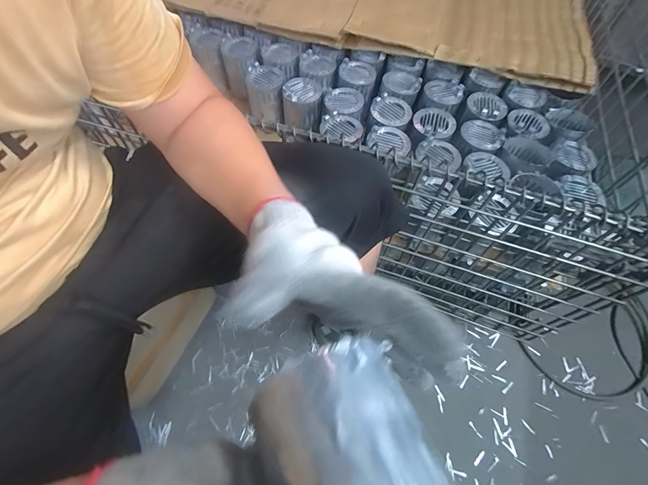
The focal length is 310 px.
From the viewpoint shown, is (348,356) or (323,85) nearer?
(348,356)

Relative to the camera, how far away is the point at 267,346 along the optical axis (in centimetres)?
76.0

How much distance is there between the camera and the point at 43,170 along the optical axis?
11.77 inches

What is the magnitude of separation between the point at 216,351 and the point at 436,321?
0.69 m

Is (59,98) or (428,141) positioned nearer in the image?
(59,98)

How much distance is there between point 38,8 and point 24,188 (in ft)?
0.55

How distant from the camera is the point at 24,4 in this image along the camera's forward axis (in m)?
0.18

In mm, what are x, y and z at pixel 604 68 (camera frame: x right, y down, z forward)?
(582, -361, 638)

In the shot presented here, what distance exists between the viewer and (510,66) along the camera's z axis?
0.67m

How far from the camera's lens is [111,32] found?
0.23m

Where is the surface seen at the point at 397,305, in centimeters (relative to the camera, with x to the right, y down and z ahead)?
(4.5, 3.9, 19.0)

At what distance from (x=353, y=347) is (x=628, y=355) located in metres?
0.90

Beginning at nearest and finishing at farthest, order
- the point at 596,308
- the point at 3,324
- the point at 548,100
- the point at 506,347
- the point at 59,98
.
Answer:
1. the point at 59,98
2. the point at 3,324
3. the point at 596,308
4. the point at 548,100
5. the point at 506,347

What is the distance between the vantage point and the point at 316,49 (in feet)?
2.46

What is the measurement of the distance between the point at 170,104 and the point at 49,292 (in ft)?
0.77

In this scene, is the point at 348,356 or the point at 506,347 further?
the point at 506,347

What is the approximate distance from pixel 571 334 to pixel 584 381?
104 millimetres

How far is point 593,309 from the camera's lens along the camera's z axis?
0.50 metres

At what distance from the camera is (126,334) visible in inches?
15.11

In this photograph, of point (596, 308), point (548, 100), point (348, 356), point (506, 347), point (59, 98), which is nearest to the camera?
point (348, 356)

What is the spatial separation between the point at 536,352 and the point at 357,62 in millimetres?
815

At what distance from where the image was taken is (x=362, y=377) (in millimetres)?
161

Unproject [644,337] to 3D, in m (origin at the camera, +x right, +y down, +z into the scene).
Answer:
(0.759, 0.226, 0.730)
